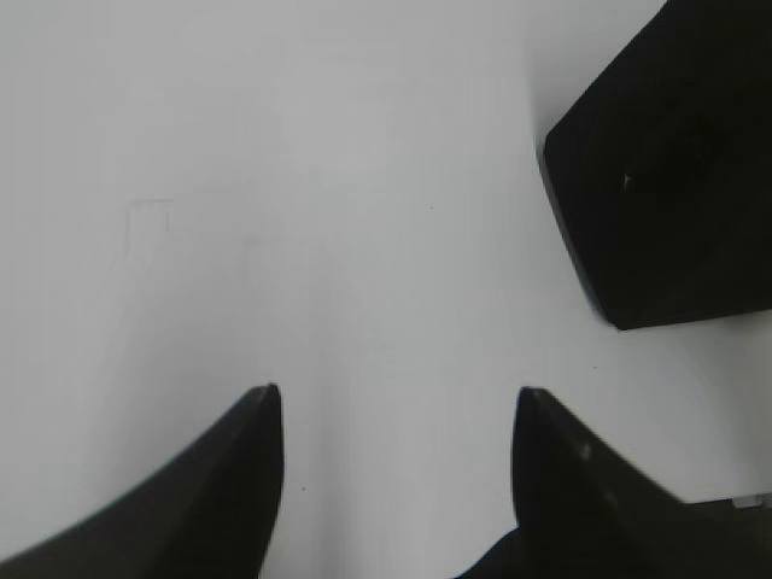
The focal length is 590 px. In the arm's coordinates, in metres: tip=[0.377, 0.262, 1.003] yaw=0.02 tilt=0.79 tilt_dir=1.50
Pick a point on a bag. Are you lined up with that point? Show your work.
Bag: at (670, 181)
Spot straight below the gripper: (355, 504)
Error right in the picture: about 0.160 m
Error up in the picture: about 0.159 m
Picture right, in the arm's axes = (cos(yaw), sin(yaw)) = (cos(0.02), sin(0.02)) = (1.000, 0.020)
Picture up, in the arm's axes = (-sin(yaw), cos(yaw)) = (-0.020, 1.000)
Move = error right * picture right + error up * picture up = 0.160 * (1.000, 0.020) + 0.159 * (-0.020, 1.000) = (0.157, 0.162) m
Target = tip + move = (0.377, 0.262) + (0.157, 0.162) = (0.534, 0.424) m
Distance to move = sqrt(0.157^2 + 0.162^2) = 0.226 m
Lined up (within 0.02 m)? 0.226 >= 0.02, so no
